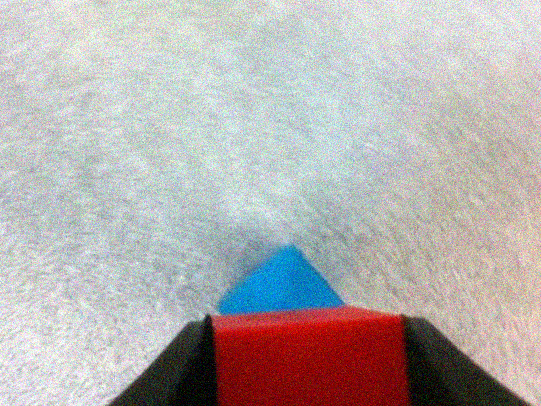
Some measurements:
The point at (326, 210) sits 248 mm from the camera.
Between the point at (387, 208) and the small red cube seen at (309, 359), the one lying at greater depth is the point at (387, 208).
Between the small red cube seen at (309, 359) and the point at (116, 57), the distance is 193 mm.
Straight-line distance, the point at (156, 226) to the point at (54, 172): 52 mm.
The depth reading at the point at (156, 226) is 240 mm.
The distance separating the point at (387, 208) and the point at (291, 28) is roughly 100 mm.
